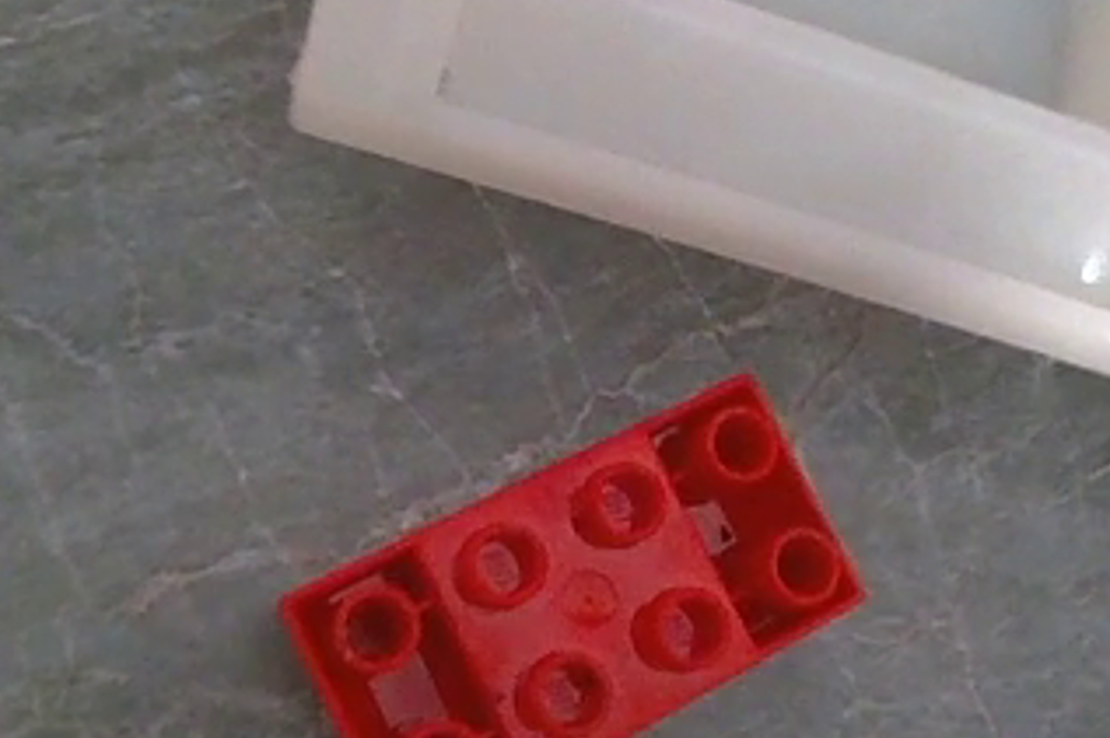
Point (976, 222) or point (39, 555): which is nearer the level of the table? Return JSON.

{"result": "point (39, 555)"}

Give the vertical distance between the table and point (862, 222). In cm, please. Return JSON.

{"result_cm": 3.5}

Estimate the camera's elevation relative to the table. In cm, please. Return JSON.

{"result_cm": 17.2}

